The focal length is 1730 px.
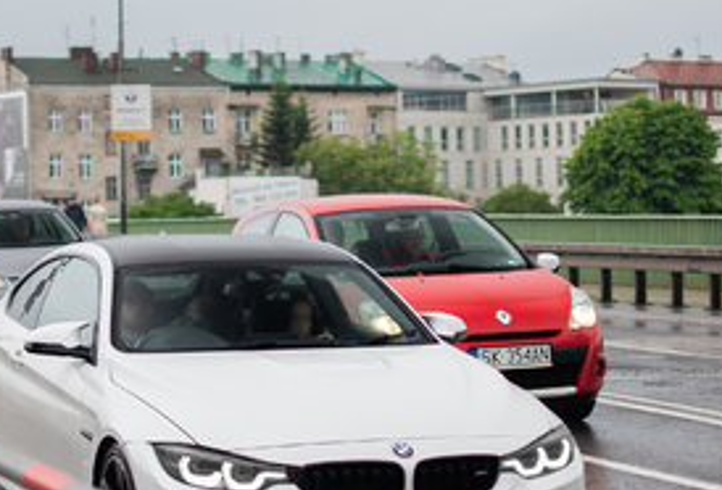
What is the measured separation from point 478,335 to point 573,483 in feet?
17.2

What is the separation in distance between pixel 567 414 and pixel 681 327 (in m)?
10.2

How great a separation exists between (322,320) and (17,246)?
1413 cm

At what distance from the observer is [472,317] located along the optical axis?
11.6 meters

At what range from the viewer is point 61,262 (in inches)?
330

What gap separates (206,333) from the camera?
726cm

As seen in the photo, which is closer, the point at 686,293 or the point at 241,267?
the point at 241,267

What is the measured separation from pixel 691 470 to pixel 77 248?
381cm

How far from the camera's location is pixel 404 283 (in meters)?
12.1

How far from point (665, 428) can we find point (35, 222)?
11826mm

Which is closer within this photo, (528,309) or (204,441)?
(204,441)

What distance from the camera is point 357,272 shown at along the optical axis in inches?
310

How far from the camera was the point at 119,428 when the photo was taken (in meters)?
6.29

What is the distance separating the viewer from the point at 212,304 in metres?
7.40

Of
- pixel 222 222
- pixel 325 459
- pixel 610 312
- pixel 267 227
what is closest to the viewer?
pixel 325 459

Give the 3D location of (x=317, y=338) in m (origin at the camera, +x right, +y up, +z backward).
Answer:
(-0.18, -0.40, -7.31)

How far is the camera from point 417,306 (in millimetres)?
11765

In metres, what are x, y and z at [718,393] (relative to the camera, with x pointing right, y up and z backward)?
(2.82, -1.18, -13.66)

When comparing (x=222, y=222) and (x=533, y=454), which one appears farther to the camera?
(x=222, y=222)

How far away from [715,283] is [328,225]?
41.5 feet

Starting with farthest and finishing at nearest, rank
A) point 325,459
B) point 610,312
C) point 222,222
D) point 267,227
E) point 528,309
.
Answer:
point 222,222 > point 610,312 > point 267,227 > point 528,309 > point 325,459

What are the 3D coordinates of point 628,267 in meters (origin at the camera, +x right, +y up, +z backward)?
(3.98, -0.34, -25.82)

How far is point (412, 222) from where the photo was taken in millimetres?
12873
